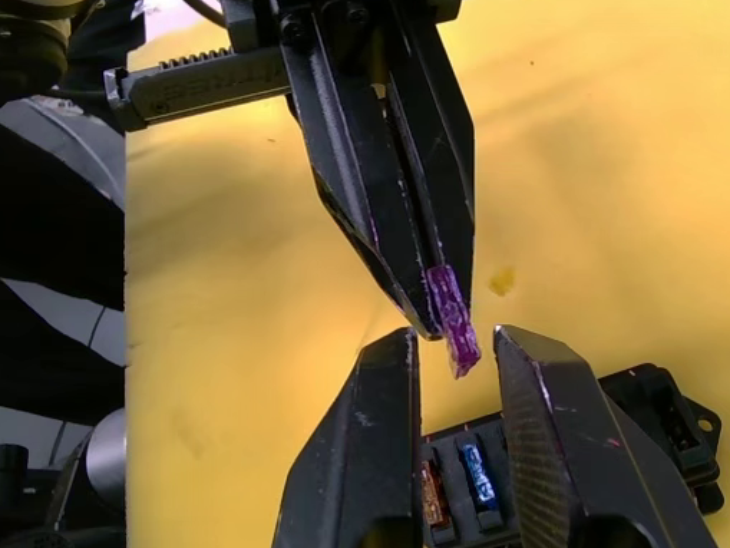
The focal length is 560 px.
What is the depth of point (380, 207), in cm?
10.7
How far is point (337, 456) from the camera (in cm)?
6.6
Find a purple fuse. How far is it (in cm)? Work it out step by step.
Position in the image: (441, 277)
Edge pixels: (439, 265), (469, 368)
Span in pixels = sqrt((469 - 439)^2 + (368 - 265)^2) = 107 px
Real span ≈ 2.0 cm
Distance from the camera = focal length * real span / span in pixels = 560 * 2.0 / 107 = 10.5 cm
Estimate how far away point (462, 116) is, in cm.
11.9
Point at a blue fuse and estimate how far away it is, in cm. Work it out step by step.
Position in the image: (485, 497)
Edge pixels: (469, 444), (488, 510)
Span in pixels = sqrt((488 - 469)^2 + (510 - 444)^2) = 69 px
Real span ≈ 2.0 cm
Distance from the camera = focal length * real span / span in pixels = 560 * 2.0 / 69 = 16.2 cm
